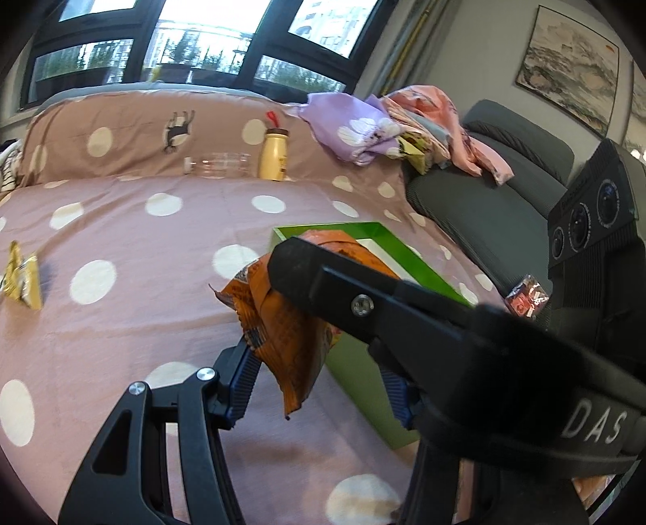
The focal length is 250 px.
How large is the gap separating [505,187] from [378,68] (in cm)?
99.0

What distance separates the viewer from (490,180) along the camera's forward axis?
2.340 feet

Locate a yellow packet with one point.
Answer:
(20, 279)

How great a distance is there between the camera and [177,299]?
0.234 metres

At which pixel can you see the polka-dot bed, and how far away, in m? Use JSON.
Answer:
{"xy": [121, 323], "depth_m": 0.182}

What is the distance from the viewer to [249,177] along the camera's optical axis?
0.541 meters

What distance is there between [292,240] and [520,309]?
2.402 ft

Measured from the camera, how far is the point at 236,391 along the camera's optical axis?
0.071m

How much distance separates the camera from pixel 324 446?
169 mm

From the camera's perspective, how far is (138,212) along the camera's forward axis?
1.008ft

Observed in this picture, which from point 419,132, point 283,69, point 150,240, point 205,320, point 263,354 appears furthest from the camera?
point 283,69

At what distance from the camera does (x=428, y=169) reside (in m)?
0.847

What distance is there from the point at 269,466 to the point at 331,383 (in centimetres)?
10.5

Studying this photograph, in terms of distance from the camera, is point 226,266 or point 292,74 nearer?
point 226,266

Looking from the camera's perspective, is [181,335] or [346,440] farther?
[181,335]

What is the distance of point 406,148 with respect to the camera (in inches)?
26.99

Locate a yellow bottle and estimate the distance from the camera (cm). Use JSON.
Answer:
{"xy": [275, 156], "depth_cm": 55.9}

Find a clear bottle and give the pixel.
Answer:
[218, 164]

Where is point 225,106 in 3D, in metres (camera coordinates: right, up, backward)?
(-0.238, 0.382, -0.478)

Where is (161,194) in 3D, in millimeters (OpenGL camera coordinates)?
(-291, 126, -363)

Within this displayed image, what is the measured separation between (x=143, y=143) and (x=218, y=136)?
185 millimetres
